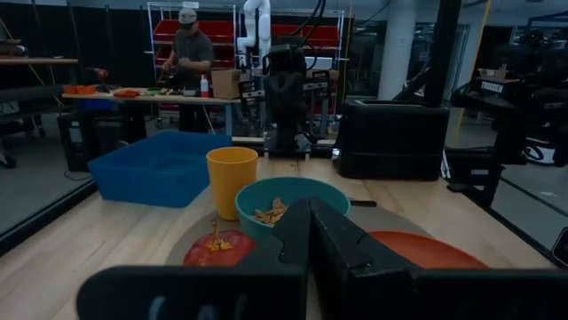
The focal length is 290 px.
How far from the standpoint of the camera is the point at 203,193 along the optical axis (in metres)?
0.552

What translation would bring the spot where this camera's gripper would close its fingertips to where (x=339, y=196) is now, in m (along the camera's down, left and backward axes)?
(0.029, -0.065, -0.293)

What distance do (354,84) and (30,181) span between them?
481.1 centimetres

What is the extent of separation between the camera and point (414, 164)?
2.077 ft

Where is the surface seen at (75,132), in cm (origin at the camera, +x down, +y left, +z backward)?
(-29.4, 201.8, -273.5)

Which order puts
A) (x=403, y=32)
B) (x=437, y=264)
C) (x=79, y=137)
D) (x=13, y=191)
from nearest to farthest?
(x=437, y=264)
(x=13, y=191)
(x=79, y=137)
(x=403, y=32)

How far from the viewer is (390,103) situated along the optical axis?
0.685 m

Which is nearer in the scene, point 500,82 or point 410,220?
point 410,220

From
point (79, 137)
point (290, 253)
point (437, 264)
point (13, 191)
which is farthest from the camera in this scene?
point (79, 137)

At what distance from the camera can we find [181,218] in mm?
464

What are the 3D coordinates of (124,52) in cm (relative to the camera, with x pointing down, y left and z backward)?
(-158.0, 230.6, -407.7)

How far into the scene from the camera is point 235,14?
4159 mm

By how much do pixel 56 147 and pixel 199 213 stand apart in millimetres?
4008

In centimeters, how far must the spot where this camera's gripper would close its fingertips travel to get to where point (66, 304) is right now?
32.7

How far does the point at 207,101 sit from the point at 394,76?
151.36 inches

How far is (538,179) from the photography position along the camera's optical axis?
3083 mm

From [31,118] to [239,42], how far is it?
295.3cm

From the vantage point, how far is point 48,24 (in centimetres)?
393.1

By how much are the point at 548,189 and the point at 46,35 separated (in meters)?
6.331

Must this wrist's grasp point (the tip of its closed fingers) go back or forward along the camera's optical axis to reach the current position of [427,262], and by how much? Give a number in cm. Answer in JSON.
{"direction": "forward", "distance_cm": 24.5}

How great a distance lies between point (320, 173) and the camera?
67.0cm

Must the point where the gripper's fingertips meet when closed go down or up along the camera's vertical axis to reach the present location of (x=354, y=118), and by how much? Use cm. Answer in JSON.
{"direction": "up", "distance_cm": 11.2}

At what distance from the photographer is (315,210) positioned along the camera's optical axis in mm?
92

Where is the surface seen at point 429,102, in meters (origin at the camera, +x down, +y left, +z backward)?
(-0.147, -0.353, -0.704)

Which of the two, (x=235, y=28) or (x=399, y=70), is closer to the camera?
(x=235, y=28)

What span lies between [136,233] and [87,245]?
60mm

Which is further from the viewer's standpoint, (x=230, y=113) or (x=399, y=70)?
(x=399, y=70)
